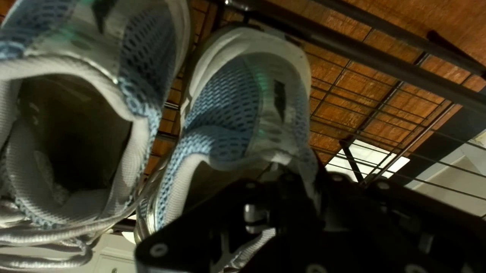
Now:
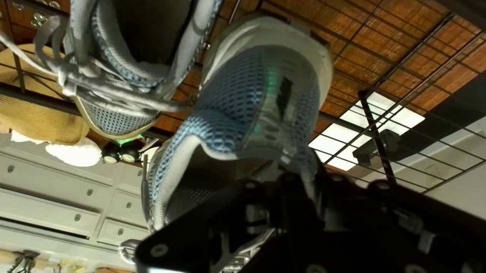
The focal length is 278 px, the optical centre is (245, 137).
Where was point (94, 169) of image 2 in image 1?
hidden
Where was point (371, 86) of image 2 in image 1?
[352, 134]
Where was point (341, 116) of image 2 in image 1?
[326, 166]
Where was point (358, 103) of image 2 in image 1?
[341, 151]
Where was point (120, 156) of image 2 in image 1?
hidden
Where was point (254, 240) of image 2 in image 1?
on the gripper
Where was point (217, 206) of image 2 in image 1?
on the gripper
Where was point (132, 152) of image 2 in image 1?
hidden
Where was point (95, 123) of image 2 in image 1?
hidden
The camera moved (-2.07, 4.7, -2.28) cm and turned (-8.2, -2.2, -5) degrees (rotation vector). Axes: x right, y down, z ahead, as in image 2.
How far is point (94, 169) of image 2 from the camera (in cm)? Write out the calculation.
Same point in image 1: hidden, so can't triangulate
Depth by eye: about 186.5 cm
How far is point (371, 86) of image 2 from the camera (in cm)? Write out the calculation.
Same point in image 1: (352, 134)
Lens distortion: small
Corrected for the turn = (352, 134) rotated by (8.2, 2.2, 5) degrees = (367, 104)
Disparity in y = 104 - 86 = 18 px
Pixels from centre = 104 - 137 = -33 px
Depth = (focal length * move down - pixels from centre * move ahead) / disparity = (278 * 4.7 - (-33) * (-2.28)) / 18 = (1306.6 - 75.24) / 18 = 1231.36 / 18 = 68.4 cm
